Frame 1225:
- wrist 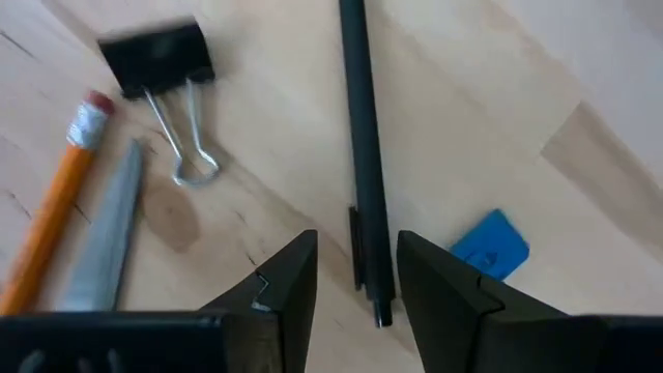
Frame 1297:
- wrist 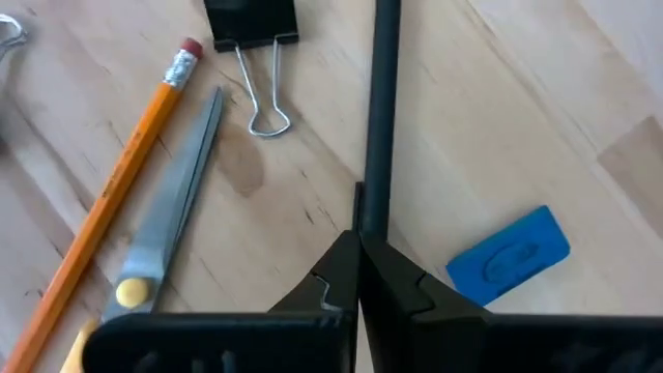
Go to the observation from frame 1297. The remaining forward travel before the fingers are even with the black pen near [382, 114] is 1.2in.
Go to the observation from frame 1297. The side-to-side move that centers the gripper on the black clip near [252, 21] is 1.6in to the left.
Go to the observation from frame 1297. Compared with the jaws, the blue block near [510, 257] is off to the right.
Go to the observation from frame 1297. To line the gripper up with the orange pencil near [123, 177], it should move 3.4in to the left and 0.7in up.
